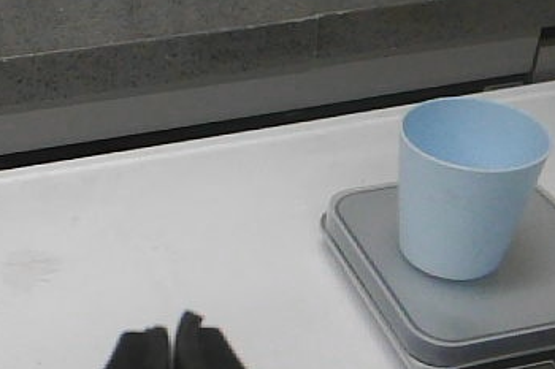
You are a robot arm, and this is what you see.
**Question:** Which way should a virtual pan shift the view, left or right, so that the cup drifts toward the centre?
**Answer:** Right

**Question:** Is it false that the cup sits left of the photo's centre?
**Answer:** Yes

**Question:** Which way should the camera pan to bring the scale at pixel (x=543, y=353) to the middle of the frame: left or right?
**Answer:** Right

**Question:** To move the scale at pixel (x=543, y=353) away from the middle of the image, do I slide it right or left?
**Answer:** Right

